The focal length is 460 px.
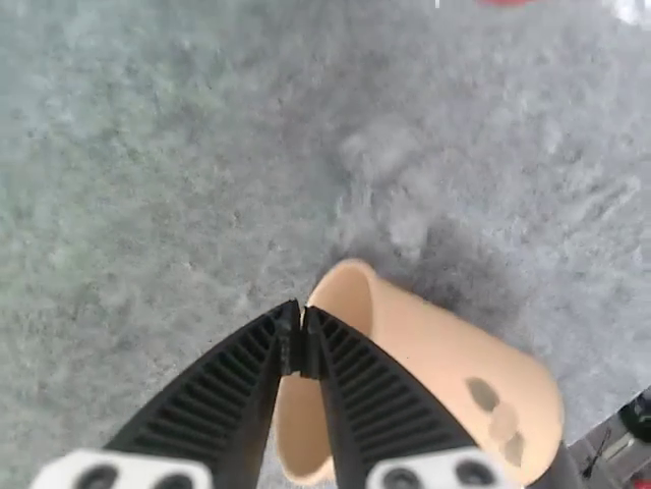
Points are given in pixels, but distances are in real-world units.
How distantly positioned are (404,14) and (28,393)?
0.694 feet

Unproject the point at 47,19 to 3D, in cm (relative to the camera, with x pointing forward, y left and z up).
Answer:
(16.3, 10.3, 8.0)

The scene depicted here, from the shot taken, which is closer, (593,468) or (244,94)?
(244,94)

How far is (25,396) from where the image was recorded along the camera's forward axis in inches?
7.20

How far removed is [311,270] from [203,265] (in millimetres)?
44

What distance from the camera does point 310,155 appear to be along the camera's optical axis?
0.606ft

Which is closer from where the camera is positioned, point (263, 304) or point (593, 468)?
point (263, 304)

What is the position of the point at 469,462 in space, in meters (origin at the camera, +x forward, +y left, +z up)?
(0.077, -0.022, -0.036)

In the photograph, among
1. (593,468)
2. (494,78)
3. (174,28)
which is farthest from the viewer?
(593,468)

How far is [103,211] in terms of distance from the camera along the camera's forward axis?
0.177 metres

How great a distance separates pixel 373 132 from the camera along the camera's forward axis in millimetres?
187

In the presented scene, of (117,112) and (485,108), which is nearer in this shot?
(117,112)

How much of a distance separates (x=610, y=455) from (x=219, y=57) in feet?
4.614

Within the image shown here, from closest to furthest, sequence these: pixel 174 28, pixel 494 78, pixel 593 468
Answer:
pixel 174 28 < pixel 494 78 < pixel 593 468

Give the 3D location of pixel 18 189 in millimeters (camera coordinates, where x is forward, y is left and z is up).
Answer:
(171, 118, 21)

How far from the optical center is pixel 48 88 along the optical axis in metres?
0.167

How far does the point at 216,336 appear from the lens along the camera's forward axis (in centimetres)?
19.1

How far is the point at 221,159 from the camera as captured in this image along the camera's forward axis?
0.590 ft

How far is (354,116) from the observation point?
0.185 metres

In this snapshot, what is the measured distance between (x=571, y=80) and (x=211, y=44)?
0.489 feet

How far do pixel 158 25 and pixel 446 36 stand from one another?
111 mm

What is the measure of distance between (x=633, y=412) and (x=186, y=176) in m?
1.339

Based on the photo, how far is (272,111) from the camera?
0.589 feet
